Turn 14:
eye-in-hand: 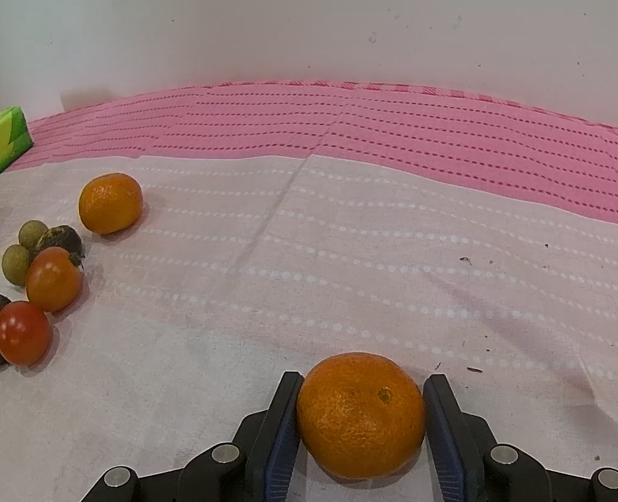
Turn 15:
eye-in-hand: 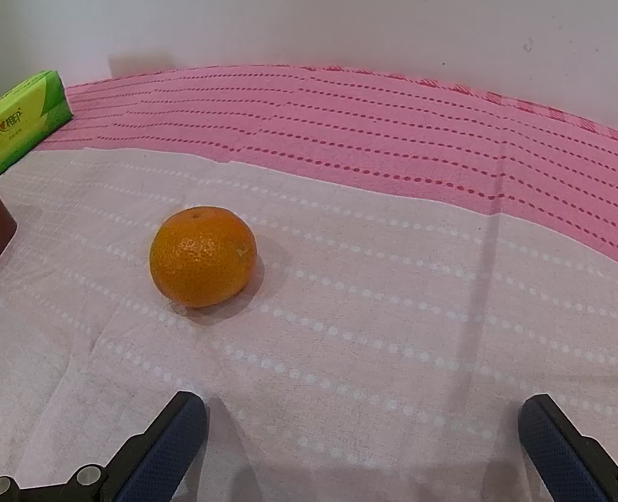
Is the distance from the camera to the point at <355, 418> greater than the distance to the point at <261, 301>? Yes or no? no
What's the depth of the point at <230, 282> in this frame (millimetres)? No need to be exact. 132
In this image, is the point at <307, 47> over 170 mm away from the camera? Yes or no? yes
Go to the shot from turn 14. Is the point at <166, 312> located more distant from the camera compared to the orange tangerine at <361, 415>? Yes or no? yes
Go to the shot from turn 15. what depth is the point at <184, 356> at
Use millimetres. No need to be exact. 127
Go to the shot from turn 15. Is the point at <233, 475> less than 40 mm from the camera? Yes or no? no
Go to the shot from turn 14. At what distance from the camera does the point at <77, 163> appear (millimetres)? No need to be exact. 294
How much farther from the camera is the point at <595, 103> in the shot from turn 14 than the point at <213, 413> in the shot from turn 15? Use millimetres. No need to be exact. 148
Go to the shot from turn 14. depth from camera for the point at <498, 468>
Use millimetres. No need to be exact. 61
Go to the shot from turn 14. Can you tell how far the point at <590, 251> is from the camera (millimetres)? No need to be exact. 159
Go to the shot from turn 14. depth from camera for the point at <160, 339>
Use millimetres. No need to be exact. 148
